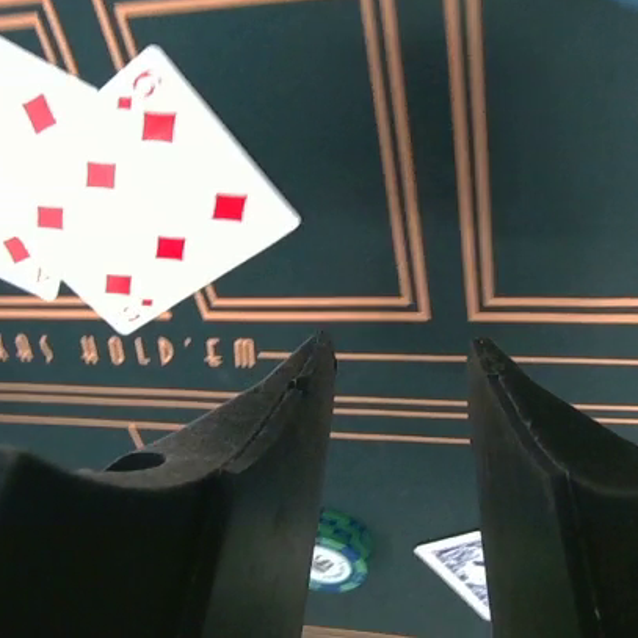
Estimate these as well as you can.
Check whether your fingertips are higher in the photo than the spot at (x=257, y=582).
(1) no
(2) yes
2
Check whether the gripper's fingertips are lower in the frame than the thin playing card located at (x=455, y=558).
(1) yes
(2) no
2
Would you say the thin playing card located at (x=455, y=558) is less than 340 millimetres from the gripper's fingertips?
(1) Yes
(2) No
1
